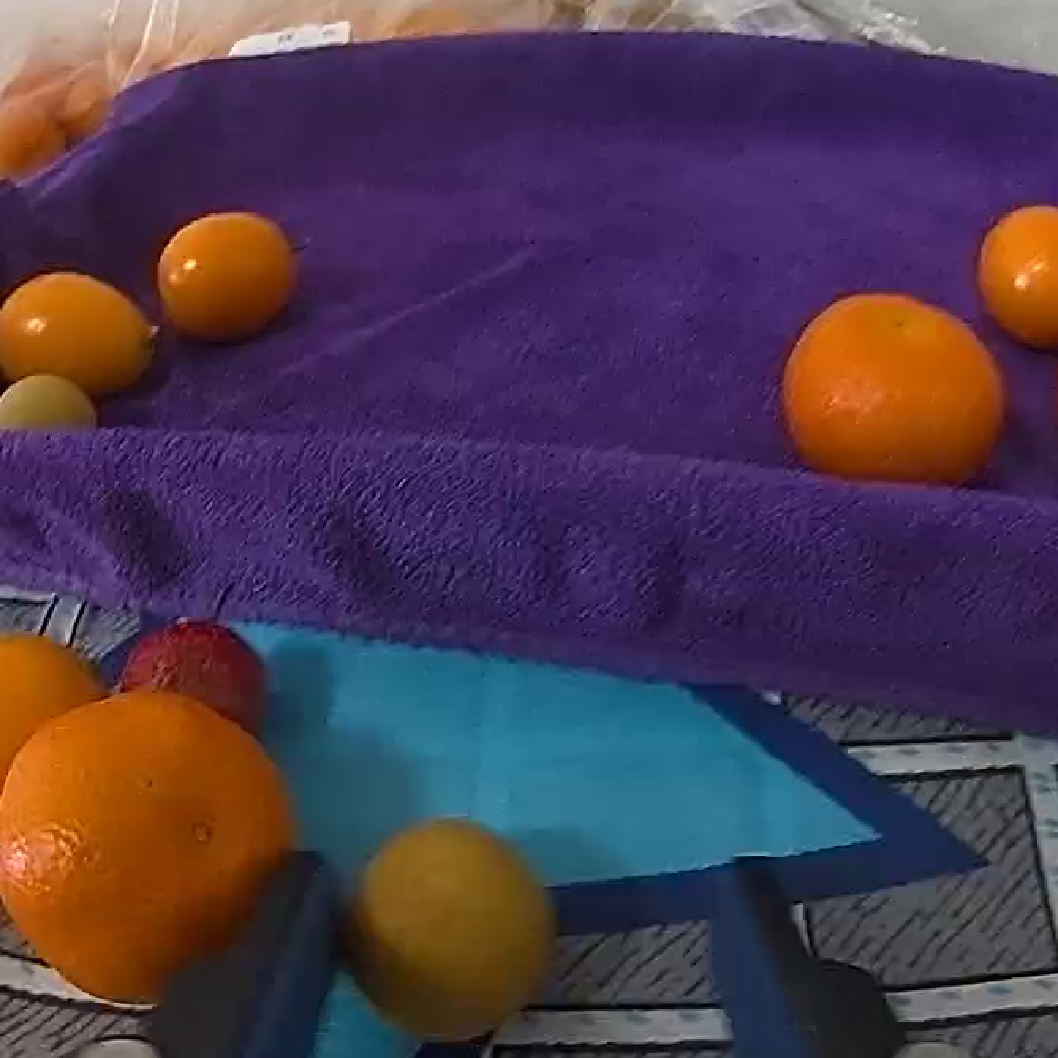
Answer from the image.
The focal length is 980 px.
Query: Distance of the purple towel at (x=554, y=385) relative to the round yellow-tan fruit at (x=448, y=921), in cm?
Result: Approximately 12 cm.
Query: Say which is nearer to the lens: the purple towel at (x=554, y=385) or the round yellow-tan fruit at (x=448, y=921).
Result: The round yellow-tan fruit.
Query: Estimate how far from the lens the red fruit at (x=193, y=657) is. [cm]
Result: Approximately 14 cm.
